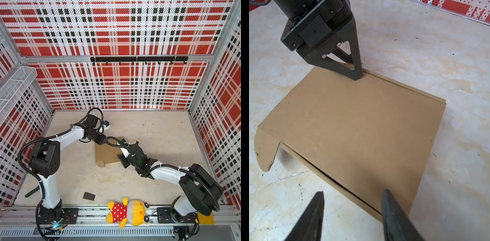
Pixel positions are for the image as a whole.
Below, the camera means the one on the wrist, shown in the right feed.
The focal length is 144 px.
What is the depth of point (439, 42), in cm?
31.2
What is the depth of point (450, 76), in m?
0.266
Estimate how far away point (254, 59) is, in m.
0.333
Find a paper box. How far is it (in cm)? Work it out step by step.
Pixel: (355, 126)
Edges: (274, 107), (425, 165)
Span in pixels = sqrt((425 - 274)^2 + (165 - 107)^2) = 162 px
Actual span ≈ 19.7 cm
Depth = focal length * actual span / span in pixels = 144 * 19.7 / 162 = 17.5 cm
